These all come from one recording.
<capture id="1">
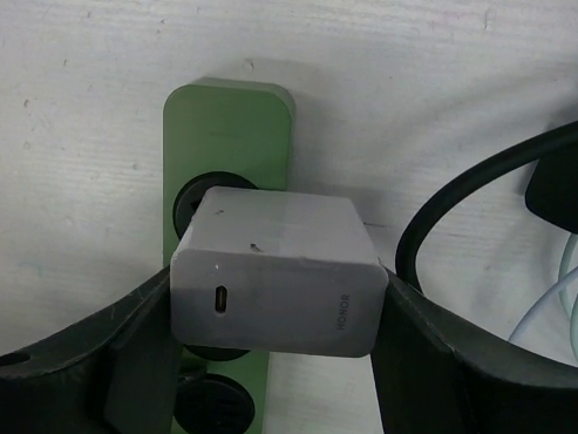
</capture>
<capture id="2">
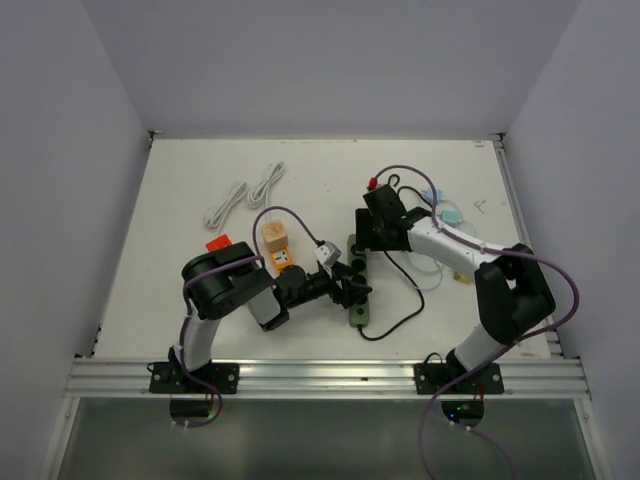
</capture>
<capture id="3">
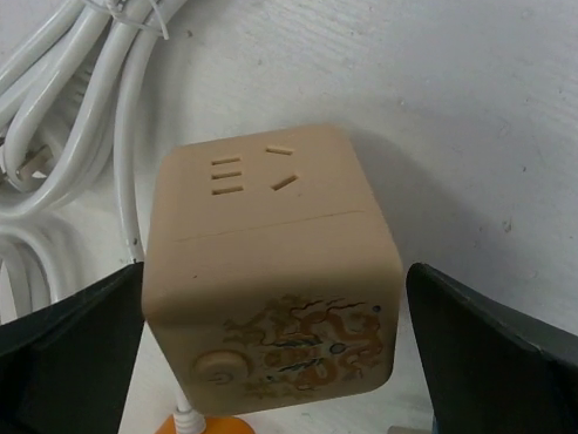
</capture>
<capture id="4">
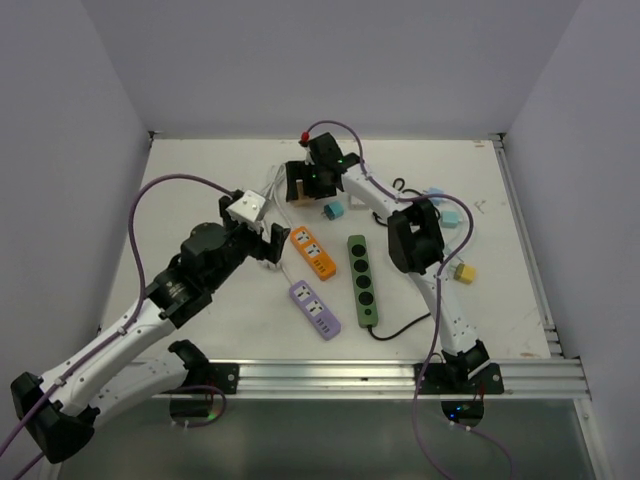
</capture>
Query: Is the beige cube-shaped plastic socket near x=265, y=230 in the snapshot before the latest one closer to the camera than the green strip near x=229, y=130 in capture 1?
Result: Yes
